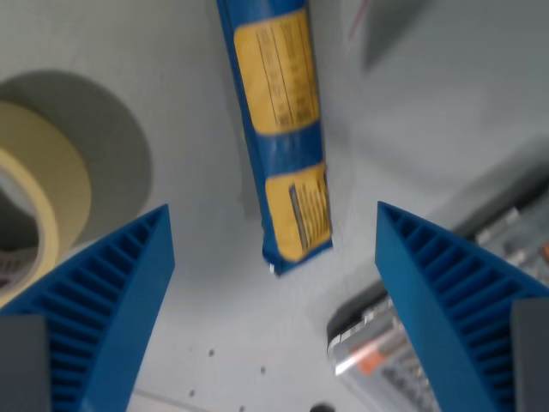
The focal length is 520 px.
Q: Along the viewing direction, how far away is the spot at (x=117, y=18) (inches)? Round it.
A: Its depth is about 10 inches.
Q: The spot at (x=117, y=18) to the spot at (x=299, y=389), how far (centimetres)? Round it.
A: Estimated: 25 centimetres.
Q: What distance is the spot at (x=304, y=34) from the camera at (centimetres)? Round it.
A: Close to 23 centimetres.
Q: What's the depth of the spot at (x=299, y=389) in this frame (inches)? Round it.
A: I'd estimate 14 inches.
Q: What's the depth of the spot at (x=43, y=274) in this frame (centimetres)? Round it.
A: Depth: 25 centimetres.
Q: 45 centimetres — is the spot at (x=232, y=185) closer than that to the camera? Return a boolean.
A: True
